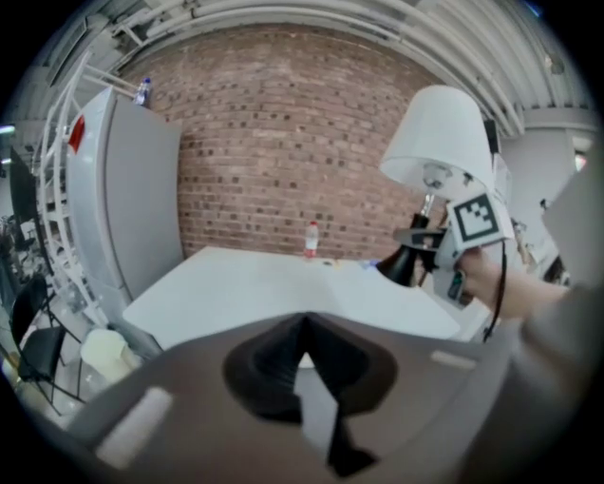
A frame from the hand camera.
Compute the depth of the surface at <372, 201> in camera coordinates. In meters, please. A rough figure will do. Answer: 0.89 meters
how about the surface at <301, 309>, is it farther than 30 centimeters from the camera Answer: yes
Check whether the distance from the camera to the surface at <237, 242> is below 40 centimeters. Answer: no
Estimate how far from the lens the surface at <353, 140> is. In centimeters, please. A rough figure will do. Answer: 76 centimeters
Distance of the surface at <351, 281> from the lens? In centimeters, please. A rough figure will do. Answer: 64 centimeters
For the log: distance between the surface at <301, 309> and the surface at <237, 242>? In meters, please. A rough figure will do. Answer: 0.68 meters
